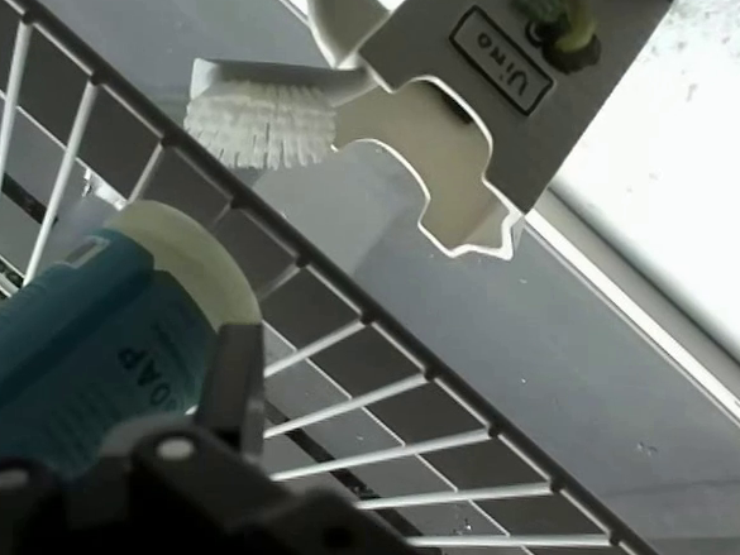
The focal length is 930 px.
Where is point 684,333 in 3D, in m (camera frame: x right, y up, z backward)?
(0.242, -0.043, -0.728)

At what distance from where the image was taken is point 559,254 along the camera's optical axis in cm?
72.1

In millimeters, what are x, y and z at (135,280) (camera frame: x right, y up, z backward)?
(-67, -1, -261)

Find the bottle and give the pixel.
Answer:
[22, 369]

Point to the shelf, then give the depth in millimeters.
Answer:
(163, 133), 258 millimeters

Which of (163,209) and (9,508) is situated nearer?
(9,508)

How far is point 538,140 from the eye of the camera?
0.461 meters

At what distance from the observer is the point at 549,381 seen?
87.6 centimetres

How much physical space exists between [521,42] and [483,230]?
0.321 ft

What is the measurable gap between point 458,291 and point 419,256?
4.9cm

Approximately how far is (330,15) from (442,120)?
0.082 metres

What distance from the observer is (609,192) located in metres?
0.674

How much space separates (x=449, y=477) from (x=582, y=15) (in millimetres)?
280

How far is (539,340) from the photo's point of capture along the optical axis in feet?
2.728

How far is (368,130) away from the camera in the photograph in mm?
484

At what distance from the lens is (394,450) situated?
0.336 m

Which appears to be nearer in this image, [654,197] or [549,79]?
[549,79]

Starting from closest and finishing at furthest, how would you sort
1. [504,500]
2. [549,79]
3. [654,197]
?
[504,500] < [549,79] < [654,197]

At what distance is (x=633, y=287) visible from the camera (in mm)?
719
